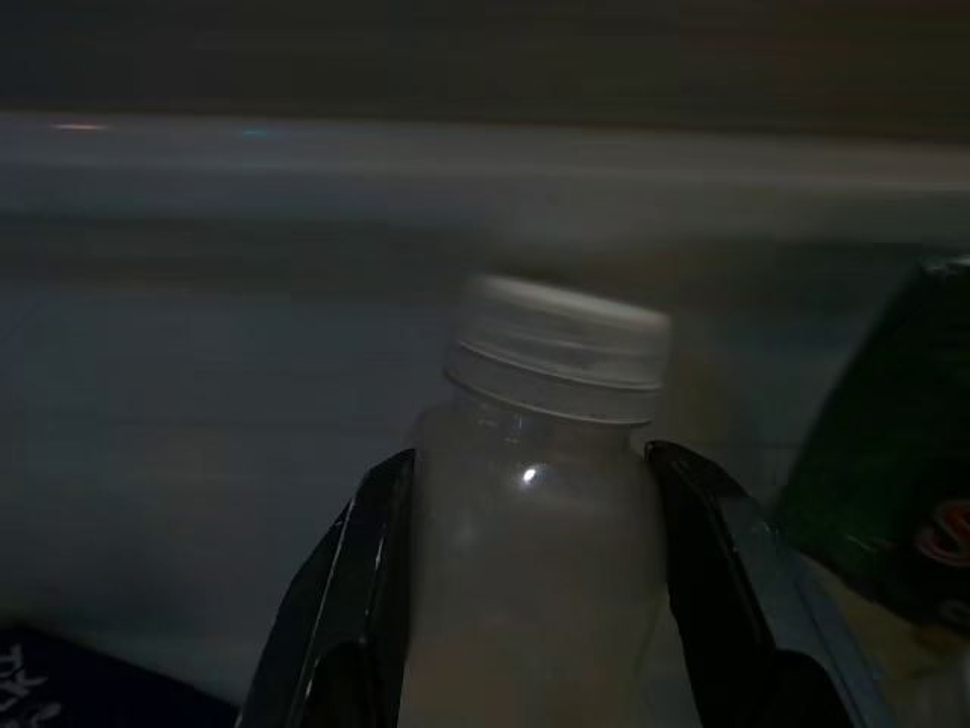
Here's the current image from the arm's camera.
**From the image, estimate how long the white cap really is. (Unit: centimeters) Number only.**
3.1

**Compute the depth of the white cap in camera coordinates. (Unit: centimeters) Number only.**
8.8

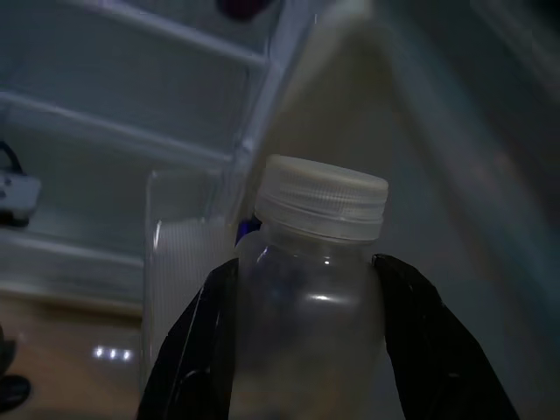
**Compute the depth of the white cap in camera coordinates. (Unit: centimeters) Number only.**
8.8

